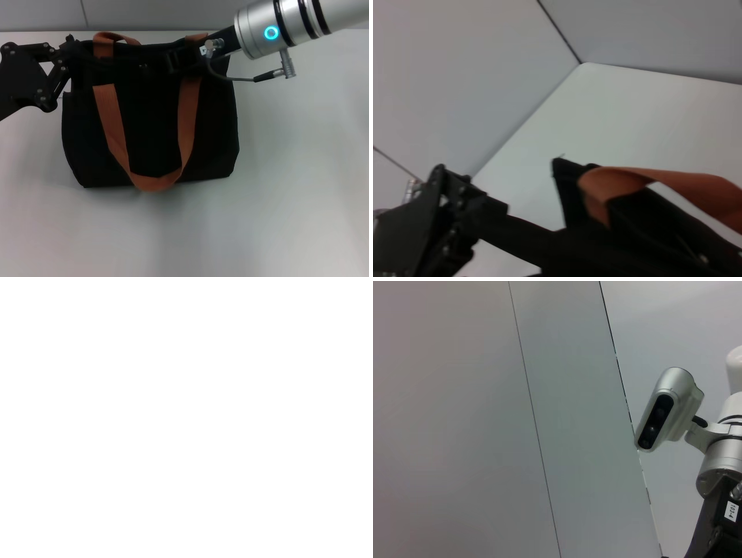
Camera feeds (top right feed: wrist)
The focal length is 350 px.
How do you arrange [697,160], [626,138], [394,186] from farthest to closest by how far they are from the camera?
[394,186]
[626,138]
[697,160]

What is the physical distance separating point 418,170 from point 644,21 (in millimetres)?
475

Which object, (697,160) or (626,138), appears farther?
(626,138)

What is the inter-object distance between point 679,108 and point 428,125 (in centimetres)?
43.5

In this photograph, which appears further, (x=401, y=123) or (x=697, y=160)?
(x=401, y=123)

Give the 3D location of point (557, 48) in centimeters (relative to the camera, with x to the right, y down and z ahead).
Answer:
(-0.8, -19.5, 74.9)

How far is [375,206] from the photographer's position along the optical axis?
0.635m

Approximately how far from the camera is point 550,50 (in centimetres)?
74.0

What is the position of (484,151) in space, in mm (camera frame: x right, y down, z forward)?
(-160, 27, 728)

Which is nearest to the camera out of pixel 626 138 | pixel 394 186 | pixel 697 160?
pixel 697 160

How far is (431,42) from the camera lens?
0.597 metres

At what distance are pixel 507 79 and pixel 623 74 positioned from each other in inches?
9.12

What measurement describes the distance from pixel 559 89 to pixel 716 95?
348 mm

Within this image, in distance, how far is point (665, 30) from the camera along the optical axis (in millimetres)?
500

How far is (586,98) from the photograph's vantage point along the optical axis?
66.3 cm

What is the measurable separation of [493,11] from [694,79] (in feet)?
1.223

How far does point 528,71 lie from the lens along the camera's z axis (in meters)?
0.726

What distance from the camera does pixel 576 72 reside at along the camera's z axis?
0.753 metres

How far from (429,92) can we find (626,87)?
347mm

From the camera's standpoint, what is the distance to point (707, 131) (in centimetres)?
44.5

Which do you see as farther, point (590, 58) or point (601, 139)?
point (590, 58)

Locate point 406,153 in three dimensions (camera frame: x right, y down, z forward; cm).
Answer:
(-28.0, 2.6, 63.5)

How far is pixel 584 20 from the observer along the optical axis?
2.088 feet
